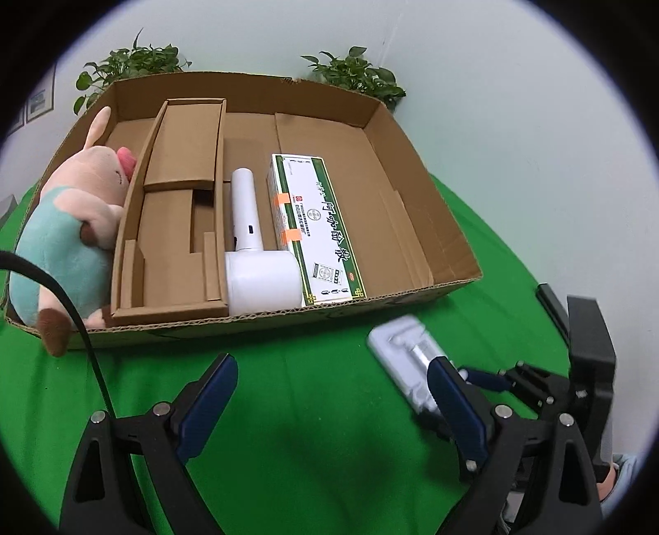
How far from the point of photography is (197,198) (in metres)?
0.214

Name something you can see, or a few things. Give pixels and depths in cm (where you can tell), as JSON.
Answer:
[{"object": "stand", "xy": [406, 362], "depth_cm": 21.3}, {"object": "black cable", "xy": [61, 296]}, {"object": "plush pig", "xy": [74, 230]}, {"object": "green-and-white carton", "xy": [317, 222], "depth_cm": 23.3}, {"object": "box", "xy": [412, 300]}]

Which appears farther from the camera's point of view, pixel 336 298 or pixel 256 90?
pixel 256 90

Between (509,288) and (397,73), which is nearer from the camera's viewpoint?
(509,288)

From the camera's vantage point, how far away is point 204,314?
0.141 meters

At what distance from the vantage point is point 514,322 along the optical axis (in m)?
0.327

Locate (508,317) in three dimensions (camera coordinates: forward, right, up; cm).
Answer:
(33.2, 27.6, -5.4)

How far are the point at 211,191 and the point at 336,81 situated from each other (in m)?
0.940

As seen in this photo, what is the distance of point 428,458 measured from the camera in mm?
174

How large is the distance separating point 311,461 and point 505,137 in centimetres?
81.3

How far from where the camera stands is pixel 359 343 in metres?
0.225

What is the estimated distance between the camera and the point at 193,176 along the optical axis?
0.188 m

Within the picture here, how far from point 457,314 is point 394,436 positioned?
0.577 ft

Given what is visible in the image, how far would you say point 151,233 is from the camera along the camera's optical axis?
163mm

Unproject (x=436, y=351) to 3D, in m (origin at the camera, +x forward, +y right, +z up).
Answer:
(0.223, 0.097, -0.064)

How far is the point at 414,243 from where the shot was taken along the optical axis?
31.8 centimetres

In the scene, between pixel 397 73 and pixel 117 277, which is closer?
pixel 117 277

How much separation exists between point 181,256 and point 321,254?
0.118 meters
